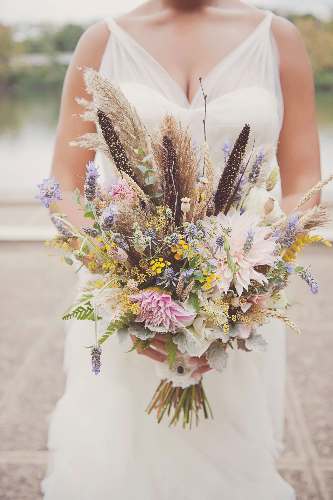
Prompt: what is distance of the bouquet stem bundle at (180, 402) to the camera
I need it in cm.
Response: 79.0 cm

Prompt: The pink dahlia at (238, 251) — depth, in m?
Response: 0.584 m

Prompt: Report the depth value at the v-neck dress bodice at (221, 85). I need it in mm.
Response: 877 mm

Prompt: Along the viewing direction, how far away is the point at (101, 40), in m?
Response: 0.889 m

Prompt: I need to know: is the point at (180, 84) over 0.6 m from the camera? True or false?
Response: true

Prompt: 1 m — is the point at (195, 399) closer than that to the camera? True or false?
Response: true

